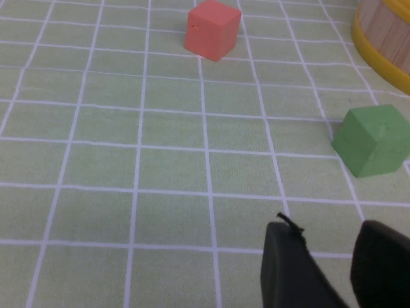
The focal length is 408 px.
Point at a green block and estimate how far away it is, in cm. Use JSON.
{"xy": [375, 140], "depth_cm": 26.1}
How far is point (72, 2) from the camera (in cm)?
42.3
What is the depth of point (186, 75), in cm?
34.9
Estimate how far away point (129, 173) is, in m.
0.268
